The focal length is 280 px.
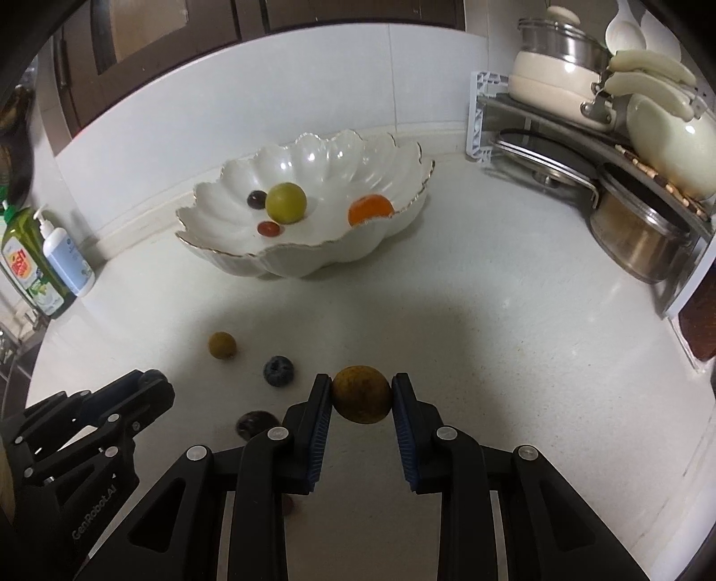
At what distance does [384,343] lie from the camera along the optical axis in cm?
20.3

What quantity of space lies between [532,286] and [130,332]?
0.43m

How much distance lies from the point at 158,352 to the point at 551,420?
0.34 meters

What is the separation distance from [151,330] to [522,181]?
0.56m

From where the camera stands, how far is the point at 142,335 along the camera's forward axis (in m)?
0.23

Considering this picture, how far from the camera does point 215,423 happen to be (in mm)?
170

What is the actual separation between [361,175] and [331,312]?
0.21 metres

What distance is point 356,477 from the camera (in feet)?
0.47

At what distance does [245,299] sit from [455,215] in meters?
0.25

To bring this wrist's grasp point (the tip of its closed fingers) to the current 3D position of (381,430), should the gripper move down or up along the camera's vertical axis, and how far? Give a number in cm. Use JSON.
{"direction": "down", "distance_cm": 4.1}

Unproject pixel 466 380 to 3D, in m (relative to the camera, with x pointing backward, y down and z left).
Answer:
(-0.177, 0.050, -0.072)

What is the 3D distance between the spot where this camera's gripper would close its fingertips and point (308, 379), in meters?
0.07

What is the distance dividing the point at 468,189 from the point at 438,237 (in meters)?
0.13

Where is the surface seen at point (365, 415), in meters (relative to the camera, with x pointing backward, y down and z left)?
(-0.110, 0.046, -0.001)

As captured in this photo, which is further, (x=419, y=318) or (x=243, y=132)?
(x=243, y=132)

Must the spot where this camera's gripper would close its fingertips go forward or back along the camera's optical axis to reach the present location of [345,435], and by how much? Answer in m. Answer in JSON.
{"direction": "forward", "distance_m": 0.033}

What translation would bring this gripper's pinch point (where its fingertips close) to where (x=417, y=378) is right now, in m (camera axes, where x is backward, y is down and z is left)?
(-0.053, 0.013, -0.037)

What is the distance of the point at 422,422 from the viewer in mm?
84

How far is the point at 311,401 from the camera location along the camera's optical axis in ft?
0.32

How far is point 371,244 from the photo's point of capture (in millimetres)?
214

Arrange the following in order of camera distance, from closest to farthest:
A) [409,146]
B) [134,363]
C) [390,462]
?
[390,462] → [134,363] → [409,146]

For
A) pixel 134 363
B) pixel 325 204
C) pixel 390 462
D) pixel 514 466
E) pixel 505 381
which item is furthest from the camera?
pixel 325 204

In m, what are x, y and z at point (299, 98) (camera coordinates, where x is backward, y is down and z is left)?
(-0.311, -0.306, 0.092)

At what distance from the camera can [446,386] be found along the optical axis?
176mm

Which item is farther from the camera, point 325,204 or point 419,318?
point 325,204

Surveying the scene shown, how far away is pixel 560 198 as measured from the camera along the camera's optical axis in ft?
1.08

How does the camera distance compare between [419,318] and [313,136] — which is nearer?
[419,318]
